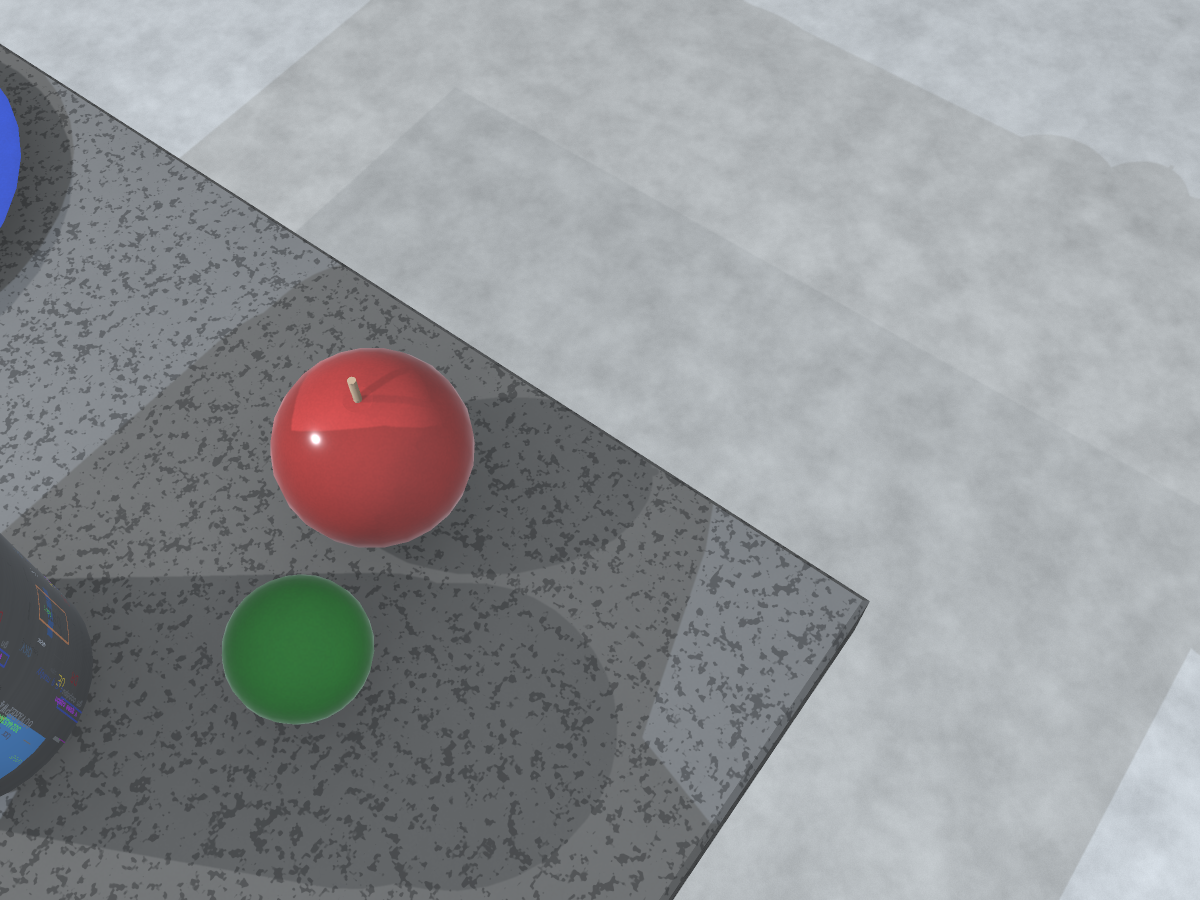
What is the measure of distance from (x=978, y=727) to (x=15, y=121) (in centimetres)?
93.1

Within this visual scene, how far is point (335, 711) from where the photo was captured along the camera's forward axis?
34.1cm

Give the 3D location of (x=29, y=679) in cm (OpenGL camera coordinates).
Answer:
(-15.3, -6.2, -32.1)

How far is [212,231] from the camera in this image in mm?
448

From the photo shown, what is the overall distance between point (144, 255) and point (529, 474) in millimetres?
172

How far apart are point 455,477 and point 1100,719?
920mm

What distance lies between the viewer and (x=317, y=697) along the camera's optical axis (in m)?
0.330

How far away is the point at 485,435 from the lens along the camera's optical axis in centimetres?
40.5

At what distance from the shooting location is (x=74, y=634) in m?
0.349

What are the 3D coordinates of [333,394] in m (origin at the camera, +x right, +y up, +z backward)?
(-0.077, 0.016, -0.347)

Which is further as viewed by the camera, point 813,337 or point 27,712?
point 813,337

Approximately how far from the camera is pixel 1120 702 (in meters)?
1.100

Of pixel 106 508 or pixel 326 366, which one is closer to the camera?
pixel 326 366

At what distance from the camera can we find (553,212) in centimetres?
138.3

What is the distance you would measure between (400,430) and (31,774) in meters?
0.144

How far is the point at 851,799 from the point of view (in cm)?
105.7

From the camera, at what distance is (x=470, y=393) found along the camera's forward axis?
41.3 centimetres

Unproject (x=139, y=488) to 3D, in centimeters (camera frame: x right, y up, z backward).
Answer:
(-15.3, -1.3, -39.5)

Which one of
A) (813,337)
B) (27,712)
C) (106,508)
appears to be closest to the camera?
(27,712)

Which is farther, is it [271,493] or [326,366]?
[271,493]

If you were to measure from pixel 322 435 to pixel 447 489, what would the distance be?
4.0 centimetres

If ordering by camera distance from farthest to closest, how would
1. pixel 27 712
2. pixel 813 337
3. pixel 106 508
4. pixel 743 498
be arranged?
pixel 813 337 → pixel 743 498 → pixel 106 508 → pixel 27 712

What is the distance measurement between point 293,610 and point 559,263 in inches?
41.32
